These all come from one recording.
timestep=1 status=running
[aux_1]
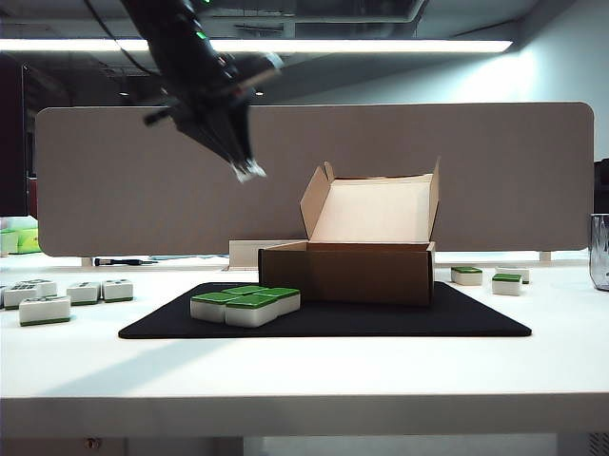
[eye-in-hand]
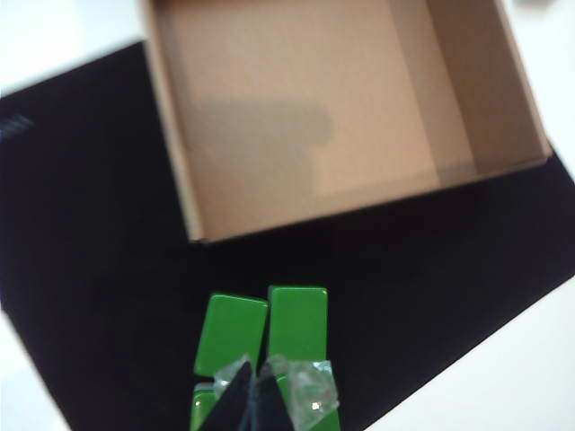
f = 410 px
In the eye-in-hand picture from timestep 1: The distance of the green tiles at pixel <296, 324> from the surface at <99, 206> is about one hundred thirty-four millimetres.
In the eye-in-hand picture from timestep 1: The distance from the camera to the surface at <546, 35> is three hundred fifteen millimetres.
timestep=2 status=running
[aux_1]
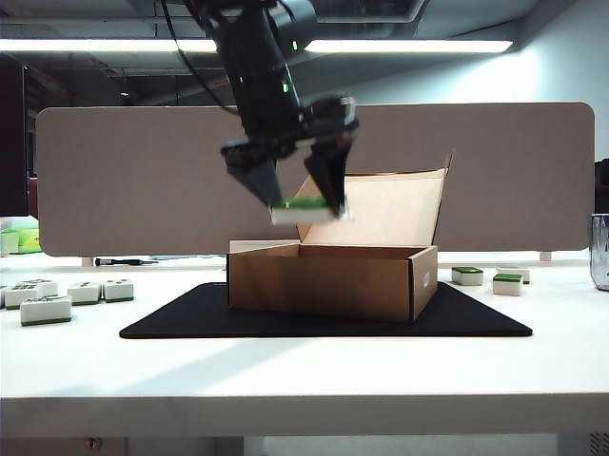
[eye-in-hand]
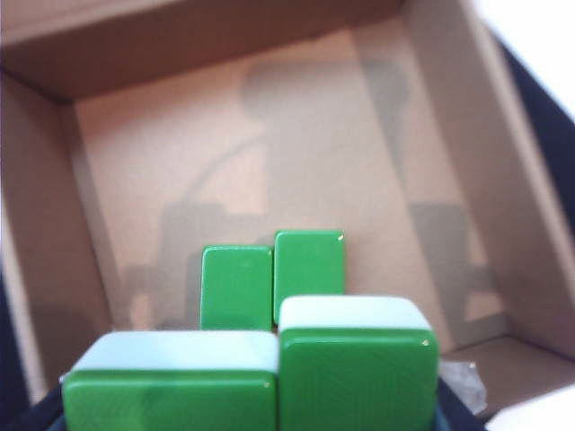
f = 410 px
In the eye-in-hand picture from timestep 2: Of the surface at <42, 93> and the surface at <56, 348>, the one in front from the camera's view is the surface at <56, 348>.
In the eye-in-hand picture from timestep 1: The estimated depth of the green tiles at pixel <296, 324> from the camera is two hundred twenty-nine millimetres.
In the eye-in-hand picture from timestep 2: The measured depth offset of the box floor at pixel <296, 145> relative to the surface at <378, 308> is one hundred twenty-two millimetres.
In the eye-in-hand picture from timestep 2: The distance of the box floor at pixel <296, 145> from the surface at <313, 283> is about seventy-six millimetres.
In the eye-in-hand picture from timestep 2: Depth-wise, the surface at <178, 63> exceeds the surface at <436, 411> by one hundred twenty-three millimetres.
